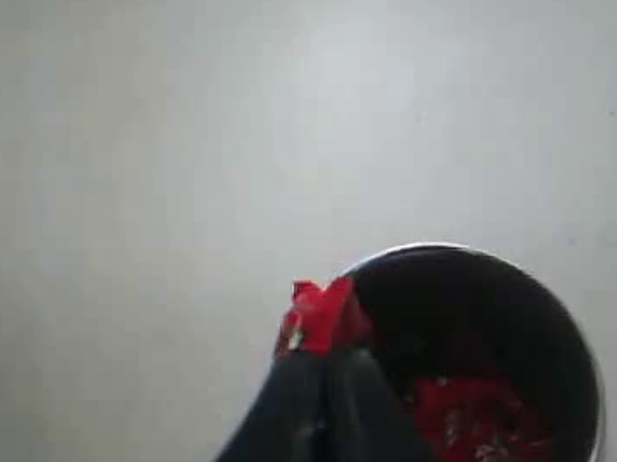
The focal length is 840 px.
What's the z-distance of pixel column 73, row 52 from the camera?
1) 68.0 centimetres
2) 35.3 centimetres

2

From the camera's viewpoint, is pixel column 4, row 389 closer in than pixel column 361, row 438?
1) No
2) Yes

1

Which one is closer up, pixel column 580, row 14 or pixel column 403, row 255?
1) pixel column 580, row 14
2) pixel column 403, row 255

2

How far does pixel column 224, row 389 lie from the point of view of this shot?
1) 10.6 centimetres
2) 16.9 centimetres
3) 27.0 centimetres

3

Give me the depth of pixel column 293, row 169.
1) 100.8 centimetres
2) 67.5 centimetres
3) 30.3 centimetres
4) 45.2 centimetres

3

